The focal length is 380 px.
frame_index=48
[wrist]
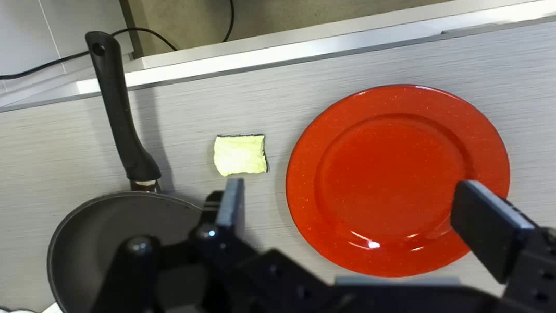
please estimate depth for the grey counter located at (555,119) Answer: 42.7cm
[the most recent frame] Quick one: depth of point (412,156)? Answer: 46.6cm
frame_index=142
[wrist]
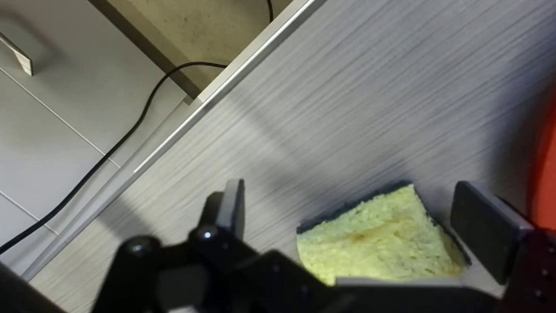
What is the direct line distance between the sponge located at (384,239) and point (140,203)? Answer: 12.9cm
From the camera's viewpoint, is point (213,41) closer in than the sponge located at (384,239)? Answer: no
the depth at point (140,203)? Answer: 21.0cm
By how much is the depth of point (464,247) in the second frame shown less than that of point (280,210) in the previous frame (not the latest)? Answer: 33.3cm
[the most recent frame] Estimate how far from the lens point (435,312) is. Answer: 8.8cm
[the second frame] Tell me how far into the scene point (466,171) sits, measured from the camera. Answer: 16.6cm
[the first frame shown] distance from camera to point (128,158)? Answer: 43.9cm
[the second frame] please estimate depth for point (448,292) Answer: 9.5cm
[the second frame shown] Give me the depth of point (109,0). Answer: 117.3cm
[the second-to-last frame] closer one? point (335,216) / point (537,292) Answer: point (537,292)
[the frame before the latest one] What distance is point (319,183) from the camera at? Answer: 48.9cm
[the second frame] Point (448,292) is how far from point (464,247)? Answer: 10.8cm
